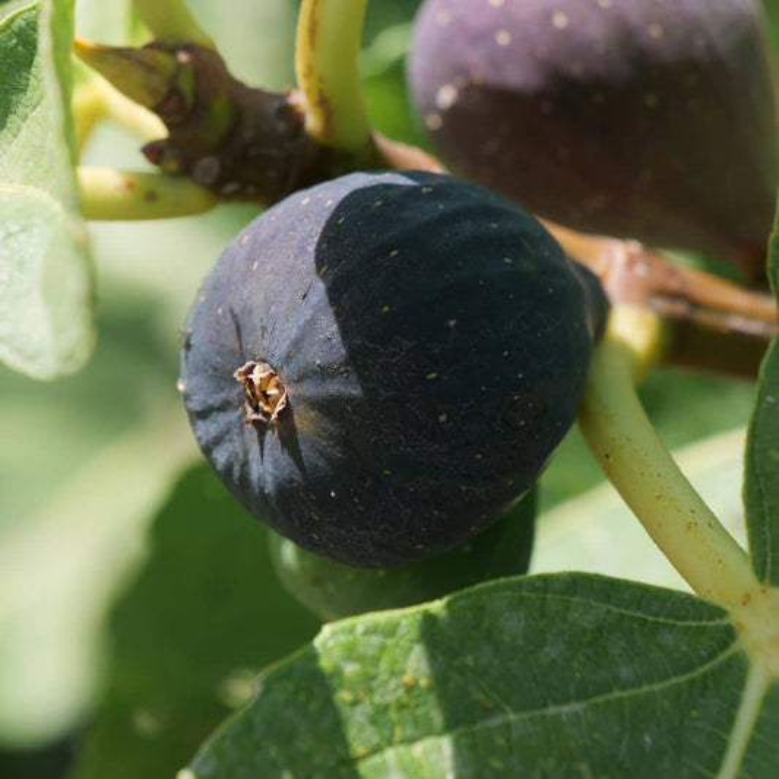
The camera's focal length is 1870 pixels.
Operator: What's the grasp width for the dark purple fig at (x=386, y=363)?
A: 0.04 metres
B: 0.02 metres
C: 0.03 metres
D: 0.06 metres
Robot: A
Operator: What depth does the camera see the large green leaf at (x=510, y=693) at?
A: 1.10 metres
B: 0.36 metres
C: 0.20 metres
D: 0.62 metres
Robot: C
Operator: How far does the dark purple fig at (x=386, y=363) lie from the point of view of this shot?
A: 0.56 metres
B: 0.20 metres
C: 0.34 metres
Robot: B
